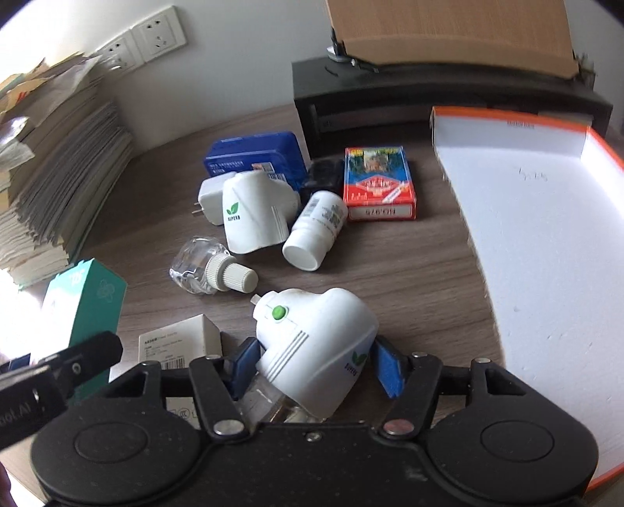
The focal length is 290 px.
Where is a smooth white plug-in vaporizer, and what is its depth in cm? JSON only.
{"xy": [316, 347], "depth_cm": 11.2}
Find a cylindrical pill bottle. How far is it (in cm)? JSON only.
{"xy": [316, 238], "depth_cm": 19.7}
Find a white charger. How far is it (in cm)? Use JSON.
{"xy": [209, 197], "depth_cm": 24.1}
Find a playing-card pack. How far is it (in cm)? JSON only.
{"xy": [378, 183], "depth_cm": 23.2}
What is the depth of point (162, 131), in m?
0.45
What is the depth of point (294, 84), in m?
0.28
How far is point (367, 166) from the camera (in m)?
0.25
